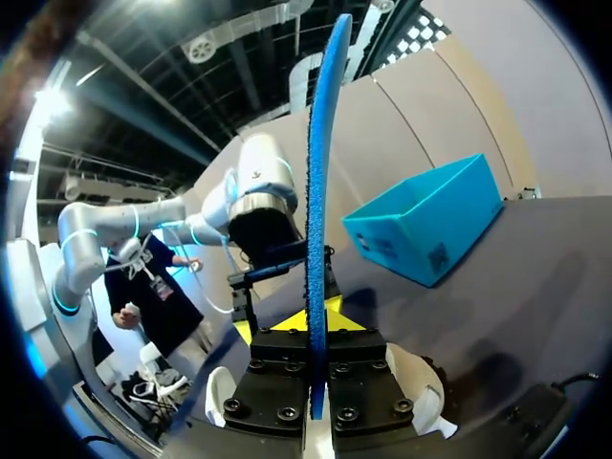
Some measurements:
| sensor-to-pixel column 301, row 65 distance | 3.85m. |
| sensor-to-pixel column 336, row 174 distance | 1.77m. |
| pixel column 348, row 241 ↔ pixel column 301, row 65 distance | 4.98m. |
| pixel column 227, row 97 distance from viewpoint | 3.82m. |
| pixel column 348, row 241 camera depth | 1.76m. |
